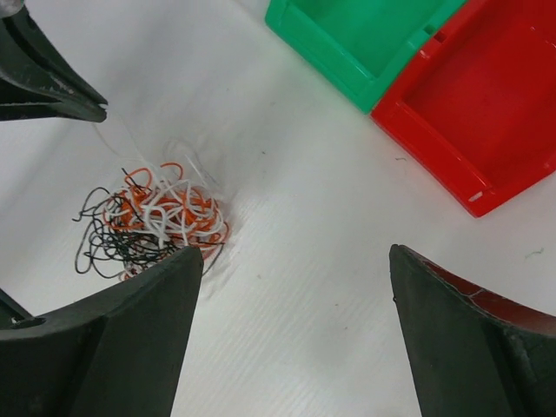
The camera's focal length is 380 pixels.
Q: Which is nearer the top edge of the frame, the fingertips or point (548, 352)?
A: The fingertips are nearer the top of the frame than point (548, 352).
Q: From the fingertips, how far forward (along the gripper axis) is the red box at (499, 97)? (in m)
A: 0.200 metres or so.
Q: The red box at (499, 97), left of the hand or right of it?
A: Confirmed: right.
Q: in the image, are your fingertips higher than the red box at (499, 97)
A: No.
